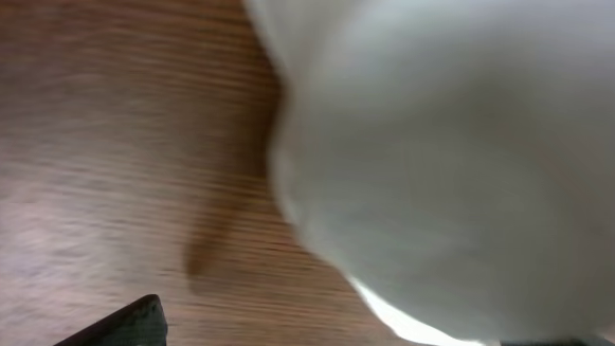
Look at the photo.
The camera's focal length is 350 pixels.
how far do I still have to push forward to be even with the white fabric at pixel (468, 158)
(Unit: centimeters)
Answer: 1.4 centimeters or so.
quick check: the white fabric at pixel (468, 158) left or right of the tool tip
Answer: Right.
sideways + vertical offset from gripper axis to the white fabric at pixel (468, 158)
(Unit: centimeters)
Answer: Move the gripper 3.6 centimeters right and 4.1 centimeters up.
